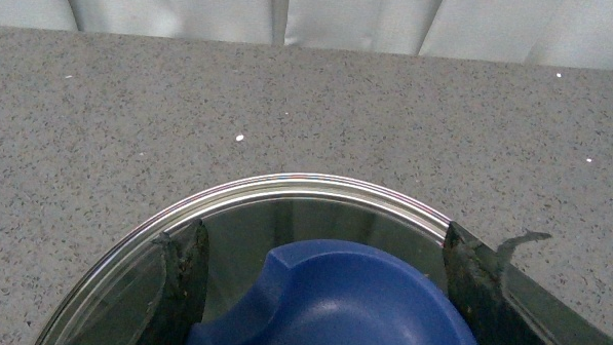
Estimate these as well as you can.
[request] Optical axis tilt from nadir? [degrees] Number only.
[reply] 39
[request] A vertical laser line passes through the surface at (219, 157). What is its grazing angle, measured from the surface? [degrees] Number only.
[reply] 90
